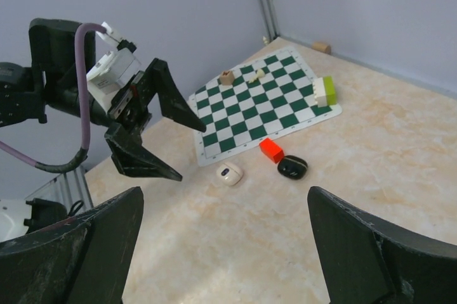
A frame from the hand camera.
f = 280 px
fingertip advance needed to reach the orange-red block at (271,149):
28.0 cm
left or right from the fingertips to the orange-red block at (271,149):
right
